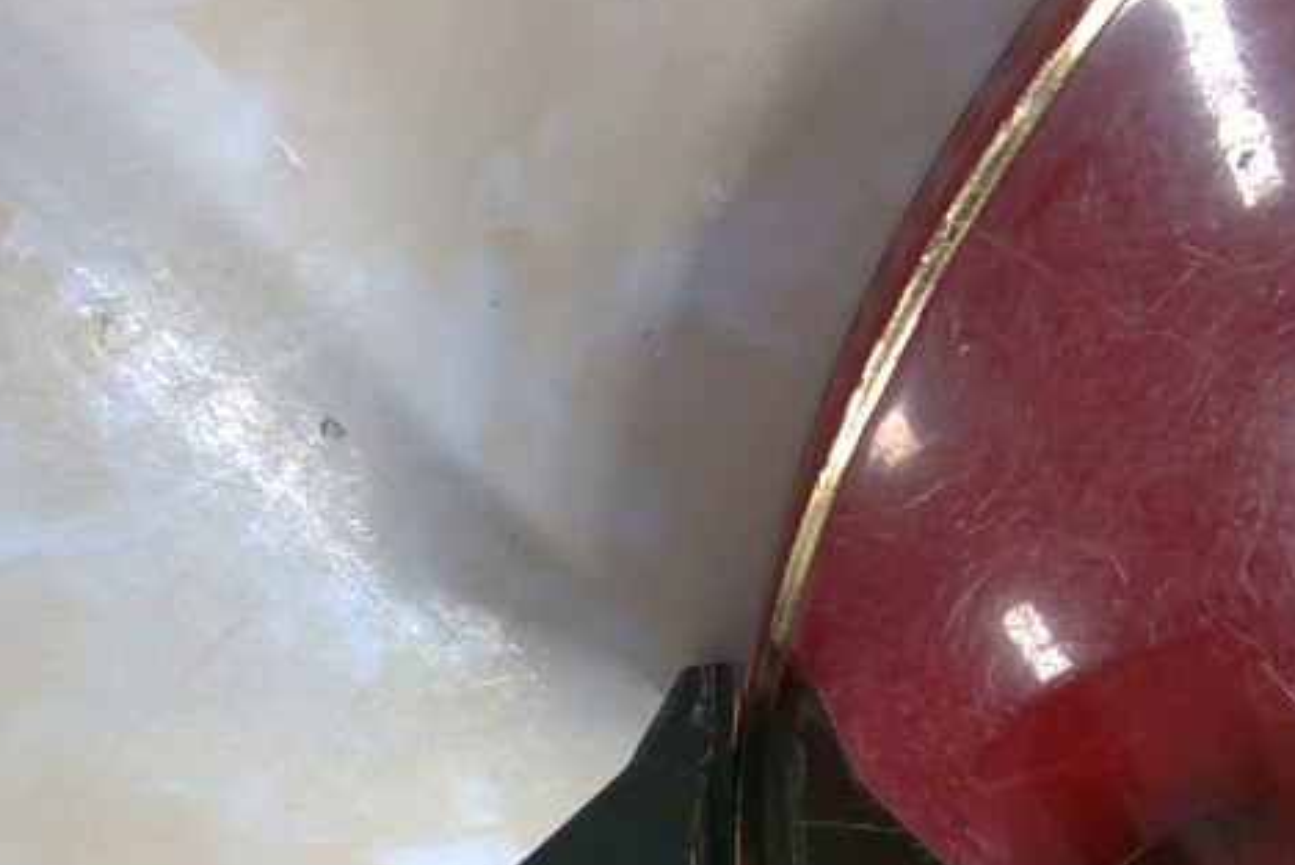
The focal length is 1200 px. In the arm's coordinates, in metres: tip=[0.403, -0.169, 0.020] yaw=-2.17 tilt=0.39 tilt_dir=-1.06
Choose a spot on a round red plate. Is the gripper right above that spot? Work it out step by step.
Round red plate: at (1213, 446)
Going straight down, the gripper lands at: (745, 707)
Offset right in the picture ≈ 0.057 m
Offset up in the picture ≈ 0.032 m
Picture right, in the arm's axes = (cos(yaw), sin(yaw)) = (cos(-2.17), sin(-2.17)) = (-0.564, -0.826)
Picture up, in the arm's axes = (-sin(yaw), cos(yaw)) = (0.826, -0.564)
Move = offset right × picture right + offset up × picture up = 0.057 × (-0.564, -0.826) + 0.032 × (0.826, -0.564) = (-0.006, -0.065) m
New position = tip + move = (0.403, -0.169) + (-0.006, -0.065) = (0.397, -0.234) m
Distance to move = √((-0.006)² + (-0.065)²) = 0.065 m
Lined up (within 0.02 m)? 0.065 ≥ 0.02, so no
